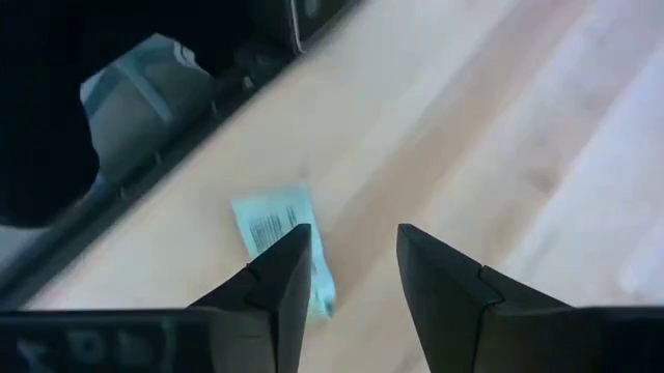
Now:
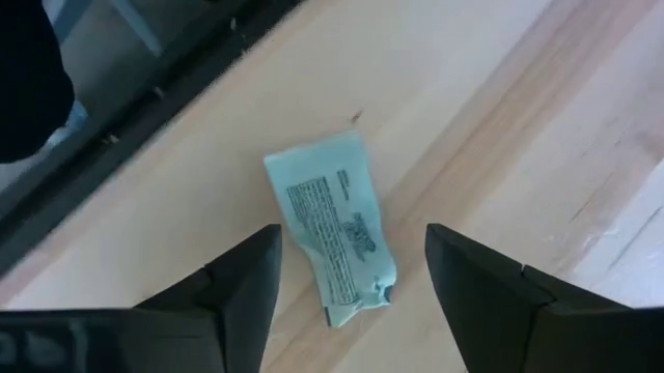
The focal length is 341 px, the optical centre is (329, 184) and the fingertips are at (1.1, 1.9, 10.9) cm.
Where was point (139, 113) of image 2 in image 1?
[142, 175]
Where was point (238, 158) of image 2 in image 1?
[213, 205]
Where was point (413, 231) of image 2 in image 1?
[349, 258]
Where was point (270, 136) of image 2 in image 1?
[237, 188]
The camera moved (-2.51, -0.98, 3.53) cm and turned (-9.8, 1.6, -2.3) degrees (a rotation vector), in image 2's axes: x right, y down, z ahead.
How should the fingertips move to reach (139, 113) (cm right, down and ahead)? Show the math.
Same point in image 1: (142, 175)
Lens distortion: small, but the point shifts too little to triangulate reliably
Depth by eye: about 10.8 cm
Right of the camera = (x - centre x) * depth / focal length = (139 - 329) * 10.8 / 341 = -6.0 cm
Down from the camera = (y - centre y) * depth / focal length = (113 - 184) * 10.8 / 341 = -2.2 cm
Offset = (right, down, depth) - fingertips = (-6.0, -2.2, 10.8) - (1.1, 1.9, 10.9) = (-7.1, -4.1, -0.1) cm
Is that point where the fingertips would close? no
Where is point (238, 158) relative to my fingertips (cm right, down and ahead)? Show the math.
Same point in image 1: (213, 205)
Lens distortion: small
Corrected for the turn = (213, 205) rotated by (9.8, -1.6, 2.3) degrees = (202, 141)
Shift in x = 202 - 238 = -36 px
Pixels from centre = 202 - 329 = -127 px
Depth = (focal length * move right - pixels from centre * move ahead) / shift = (341 * (-2.51) - (-127) * 3.53) / (-36) = (-855.91 - (-448.31)) / (-36) = -407.6 / (-36) = 11.3 cm
Right of the camera = (x - centre x) * depth / focal length = (238 - 329) * 11.3 / 341 = -3.0 cm
Down from the camera = (y - centre y) * depth / focal length = (158 - 184) * 11.3 / 341 = -0.9 cm
Offset = (right, down, depth) - fingertips = (-3.0, -0.9, 11.3) - (1.1, 1.9, 10.9) = (-4.1, -2.8, 0.4) cm
Is that point where the fingertips would close? no
